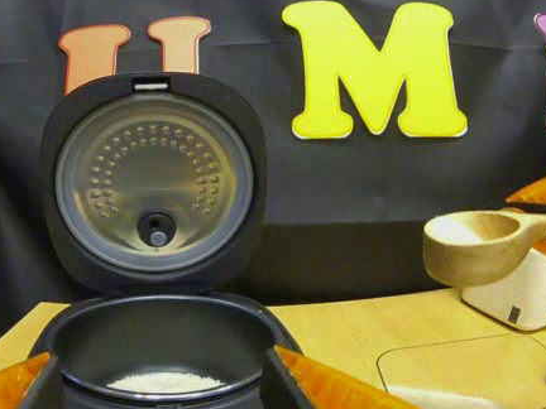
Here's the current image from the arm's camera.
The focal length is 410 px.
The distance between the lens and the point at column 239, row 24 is 672 millimeters.
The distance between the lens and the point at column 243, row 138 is 369 millimeters.
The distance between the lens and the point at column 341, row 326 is 625 millimeters.
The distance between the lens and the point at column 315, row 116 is 683 millimeters.
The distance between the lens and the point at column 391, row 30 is 644 millimeters.
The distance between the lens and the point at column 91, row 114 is 318 millimeters.
